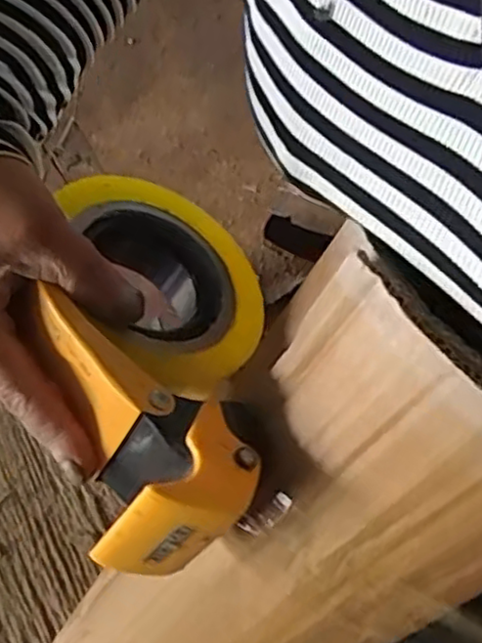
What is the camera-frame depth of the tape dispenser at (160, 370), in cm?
29.7
